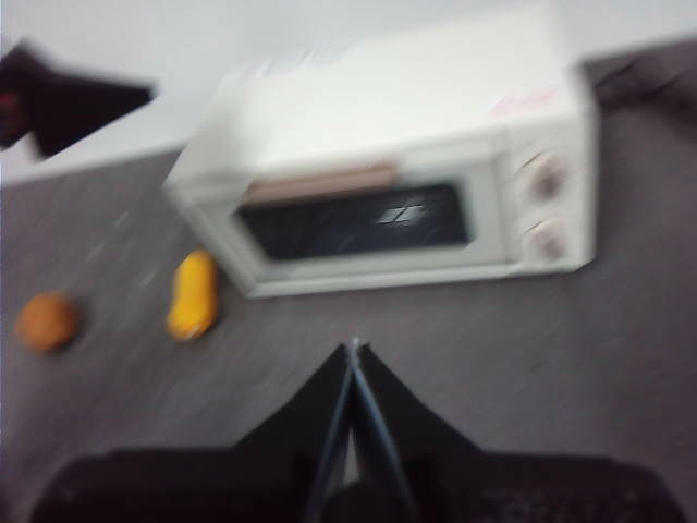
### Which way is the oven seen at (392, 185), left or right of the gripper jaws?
right

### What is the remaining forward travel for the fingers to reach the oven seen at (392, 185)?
~27.1 centimeters

